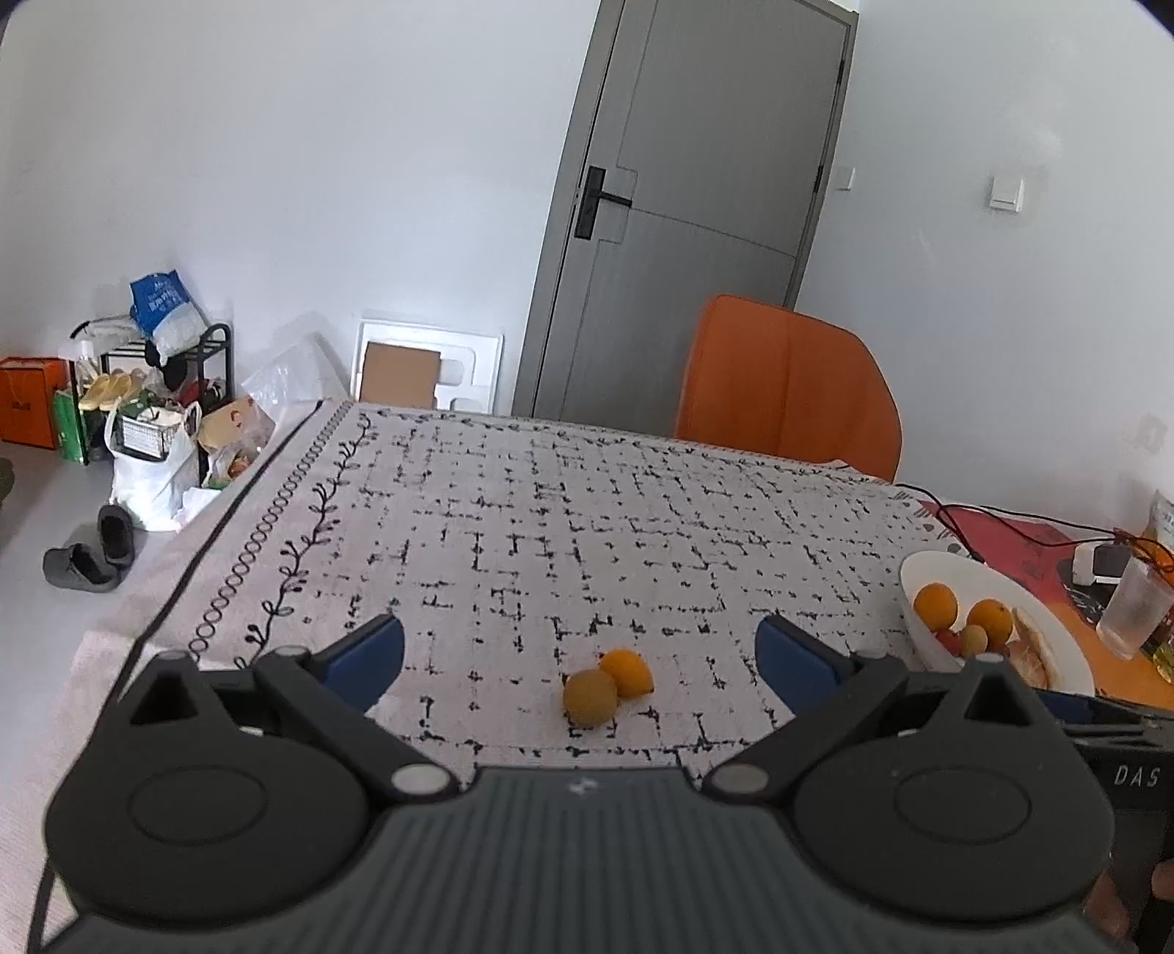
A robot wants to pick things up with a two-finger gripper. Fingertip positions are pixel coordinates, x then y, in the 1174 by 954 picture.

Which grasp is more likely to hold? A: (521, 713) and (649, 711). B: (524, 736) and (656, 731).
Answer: A

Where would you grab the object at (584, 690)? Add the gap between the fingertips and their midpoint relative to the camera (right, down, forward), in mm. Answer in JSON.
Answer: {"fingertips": [[541, 690], [634, 722]], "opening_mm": 48, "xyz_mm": [2, 103, 247]}

